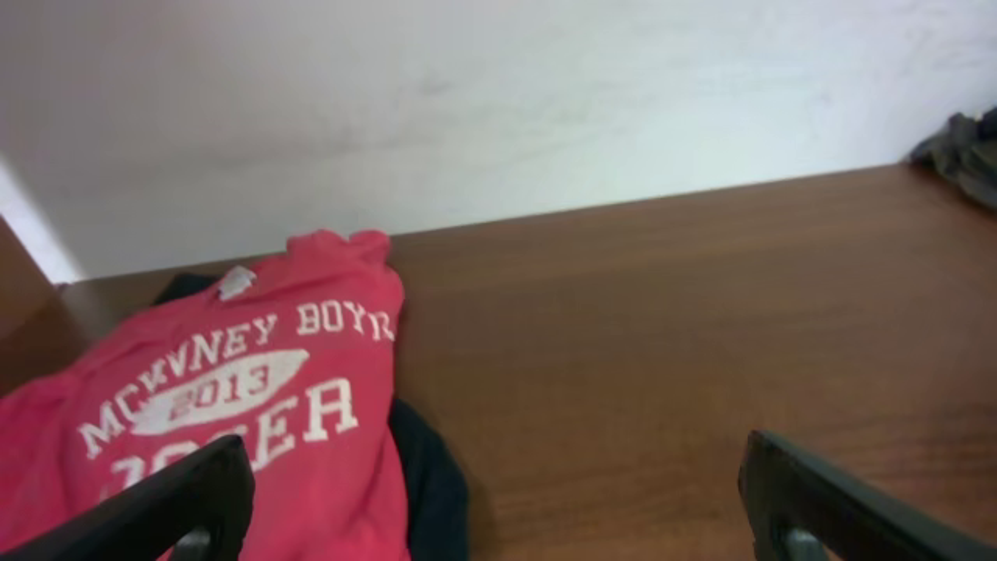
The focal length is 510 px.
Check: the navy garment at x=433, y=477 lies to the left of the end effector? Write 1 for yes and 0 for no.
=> 1
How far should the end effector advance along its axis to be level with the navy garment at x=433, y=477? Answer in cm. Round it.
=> 16 cm.
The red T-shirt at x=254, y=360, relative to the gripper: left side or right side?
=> Left.
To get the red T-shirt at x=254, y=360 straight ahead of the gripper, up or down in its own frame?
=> Down.
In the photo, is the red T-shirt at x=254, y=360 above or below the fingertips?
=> Above.
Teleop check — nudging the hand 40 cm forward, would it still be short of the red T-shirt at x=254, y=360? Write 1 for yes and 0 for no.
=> 0
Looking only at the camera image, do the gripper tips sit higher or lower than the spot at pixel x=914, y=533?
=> Higher.
